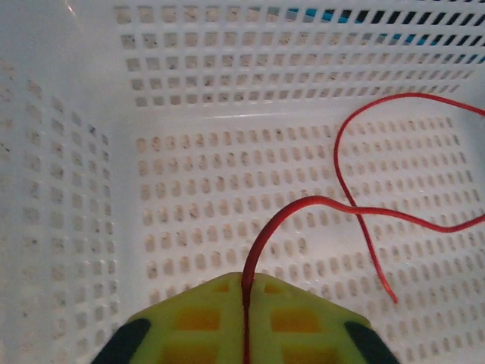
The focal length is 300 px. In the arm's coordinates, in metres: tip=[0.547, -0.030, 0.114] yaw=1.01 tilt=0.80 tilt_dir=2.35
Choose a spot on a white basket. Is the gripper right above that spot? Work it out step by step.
White basket: at (92, 198)
Spot straight below the gripper: (213, 282)
Offset right in the picture ≈ -0.067 m
Offset up in the picture ≈ 0.042 m
Picture right, in the arm's axes = (cos(yaw), sin(yaw)) = (cos(1.01), sin(1.01)) = (0.532, 0.847)
Picture up, in the arm's axes = (-sin(yaw), cos(yaw)) = (-0.847, 0.532)
Move = offset right × picture right + offset up × picture up = -0.067 × (0.532, 0.847) + 0.042 × (-0.847, 0.532) = (-0.071, -0.034) m
Goal = tip + move = (0.547, -0.030) + (-0.071, -0.034) = (0.476, -0.064) m
Distance to move = √((-0.071)² + (-0.034)²) = 0.079 m
Lined up (within 0.02 m)? 0.079 ≥ 0.02, so no
